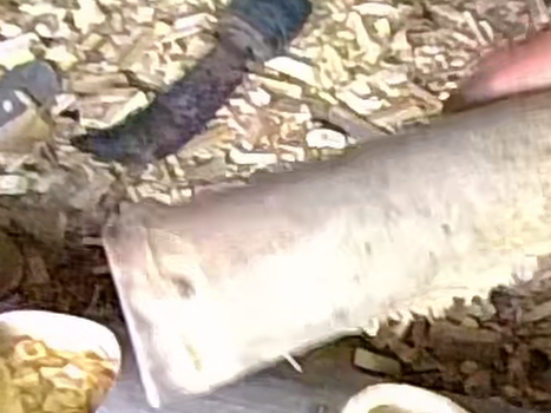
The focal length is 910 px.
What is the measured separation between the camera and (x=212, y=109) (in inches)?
24.13

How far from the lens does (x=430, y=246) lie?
1.051ft

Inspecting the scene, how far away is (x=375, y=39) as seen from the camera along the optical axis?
2.138 feet

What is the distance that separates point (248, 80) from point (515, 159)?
0.328m

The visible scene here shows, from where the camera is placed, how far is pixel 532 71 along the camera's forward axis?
35.0cm

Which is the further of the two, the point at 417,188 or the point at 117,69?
the point at 117,69

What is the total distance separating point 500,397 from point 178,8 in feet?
1.184

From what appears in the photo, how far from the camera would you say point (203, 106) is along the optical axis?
611 millimetres

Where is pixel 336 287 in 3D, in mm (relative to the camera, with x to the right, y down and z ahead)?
(21, 28, 315)

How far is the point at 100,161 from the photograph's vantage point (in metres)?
0.600

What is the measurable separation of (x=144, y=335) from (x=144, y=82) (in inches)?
14.28

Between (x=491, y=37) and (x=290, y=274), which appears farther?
(x=491, y=37)

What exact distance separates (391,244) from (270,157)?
0.957 feet

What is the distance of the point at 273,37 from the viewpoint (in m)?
0.620

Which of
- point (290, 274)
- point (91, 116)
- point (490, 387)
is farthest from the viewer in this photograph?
point (91, 116)

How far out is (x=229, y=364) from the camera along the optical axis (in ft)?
1.030

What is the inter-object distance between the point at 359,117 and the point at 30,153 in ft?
0.708

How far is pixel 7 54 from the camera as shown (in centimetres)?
64.1

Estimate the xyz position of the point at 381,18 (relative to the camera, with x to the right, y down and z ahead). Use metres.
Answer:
(0.078, -0.137, 0.661)

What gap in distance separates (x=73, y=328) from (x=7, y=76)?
0.223 meters

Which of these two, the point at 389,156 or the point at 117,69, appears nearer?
the point at 389,156

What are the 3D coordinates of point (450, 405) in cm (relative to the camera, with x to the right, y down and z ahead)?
(8.5, 9.7, 43.8)

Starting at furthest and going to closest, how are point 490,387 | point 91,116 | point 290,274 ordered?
point 91,116, point 490,387, point 290,274
